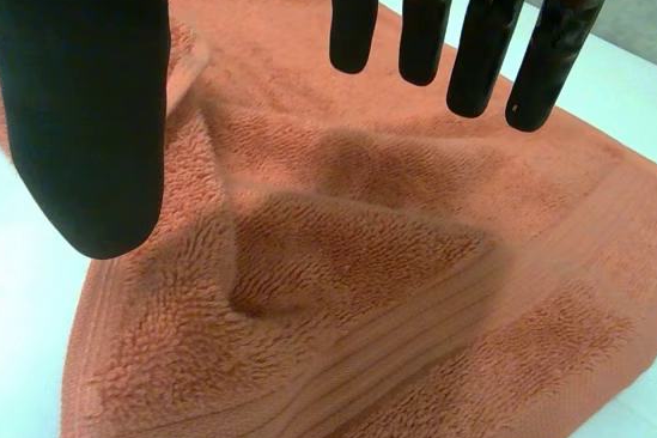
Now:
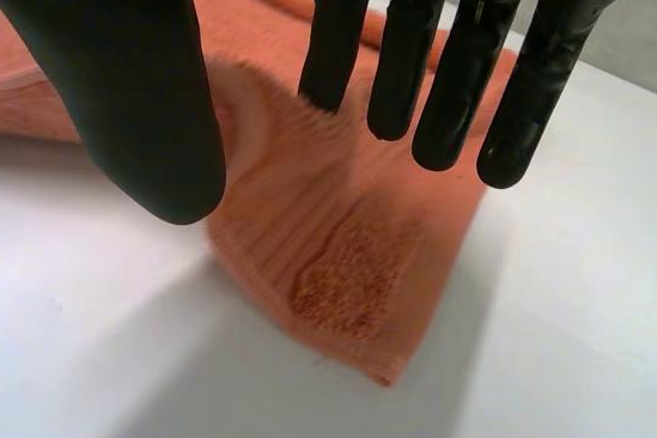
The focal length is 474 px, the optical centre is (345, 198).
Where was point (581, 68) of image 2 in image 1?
[654, 75]
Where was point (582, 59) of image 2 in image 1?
out of view
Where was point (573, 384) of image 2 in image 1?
[588, 431]
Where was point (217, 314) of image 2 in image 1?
hidden
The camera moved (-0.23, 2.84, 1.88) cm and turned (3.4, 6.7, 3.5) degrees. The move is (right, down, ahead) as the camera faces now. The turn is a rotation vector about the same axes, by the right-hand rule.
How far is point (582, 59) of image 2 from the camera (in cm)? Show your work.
Same point in image 1: out of view, so can't triangulate
Depth ≈ 61.6 cm
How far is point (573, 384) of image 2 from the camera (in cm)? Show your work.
Same point in image 1: (588, 431)
Lens distortion: small
With the camera's turn undone = (588, 431) rotated by (-3.4, -6.7, -3.5) degrees = (542, 440)
Shift in y = 440 - 384 = 56 px
Pixels from centre = 440 - 198 = 242 px
Depth = (focal length × move down - pixels from centre × move ahead) / shift = (474 × 2.84 - 242 × 1.88) / 56 = (1346.16 - 454.96) / 56 = 891.2 / 56 = 15.9 cm
